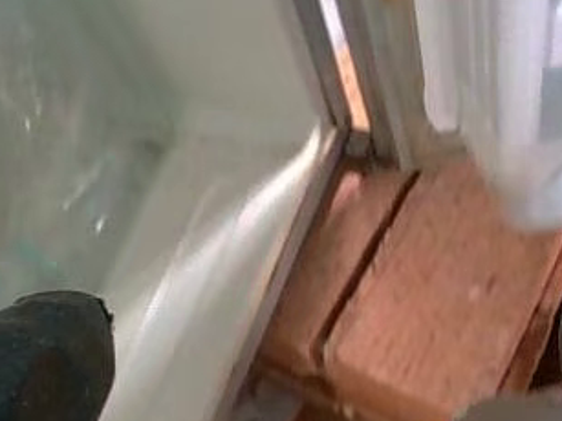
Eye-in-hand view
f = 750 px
Who's closer to the camera, the surface at [528, 345] or the surface at [77, 394]?
A) the surface at [528, 345]
B) the surface at [77, 394]
B
How much distance separates the camera from the surface at [301, 196]?
A) 18.9 centimetres
B) 41.6 centimetres
B
How far is the surface at [348, 140] from me, looking through this camera?
A) 28.8 centimetres
B) 44.2 centimetres
B
I'd like the distance from the camera to the surface at [374, 213].
A) 45.1 centimetres
B) 67.4 centimetres
A
How much distance separates the camera from the surface at [313, 151]?
A) 84.0 centimetres
B) 42.4 centimetres
C) 59.7 centimetres
B
Give me the range from the camera to the surface at [319, 308].
A) 92.9 centimetres
B) 20.3 centimetres
C) 198.9 centimetres
D) 43.4 centimetres
D
Estimate how far the surface at [528, 345] lies from the surface at [313, 151] in the physical scene.
A) 47.8 centimetres
B) 28.2 centimetres
C) 81.3 centimetres
D) 16.6 centimetres
D
